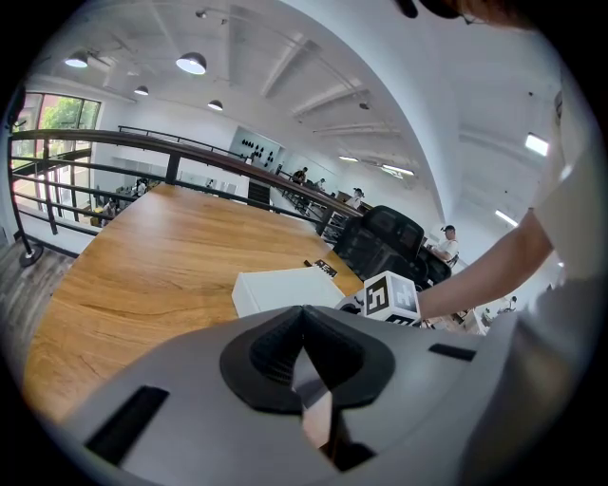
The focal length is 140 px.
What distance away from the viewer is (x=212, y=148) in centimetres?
404.8

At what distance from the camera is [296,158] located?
5676mm

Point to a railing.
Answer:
[142, 146]

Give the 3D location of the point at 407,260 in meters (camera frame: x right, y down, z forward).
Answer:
(0.510, 0.111, 0.605)

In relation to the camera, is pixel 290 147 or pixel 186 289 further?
pixel 290 147

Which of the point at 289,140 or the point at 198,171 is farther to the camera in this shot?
the point at 289,140

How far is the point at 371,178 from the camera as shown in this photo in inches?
199.37

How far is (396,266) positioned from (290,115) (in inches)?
245.13

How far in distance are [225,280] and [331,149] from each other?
6640 millimetres

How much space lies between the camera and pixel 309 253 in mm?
668

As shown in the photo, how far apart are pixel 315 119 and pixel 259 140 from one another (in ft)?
7.62

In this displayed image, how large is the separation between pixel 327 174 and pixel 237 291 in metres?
6.14

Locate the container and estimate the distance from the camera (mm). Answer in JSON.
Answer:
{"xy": [284, 290], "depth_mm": 294}

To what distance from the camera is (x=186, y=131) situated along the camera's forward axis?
3.34 meters

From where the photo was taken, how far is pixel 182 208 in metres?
0.48

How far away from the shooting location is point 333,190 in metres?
5.69

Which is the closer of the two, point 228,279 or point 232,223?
point 228,279

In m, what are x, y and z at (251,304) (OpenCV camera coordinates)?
(-0.091, 0.118, 0.233)

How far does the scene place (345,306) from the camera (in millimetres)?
293
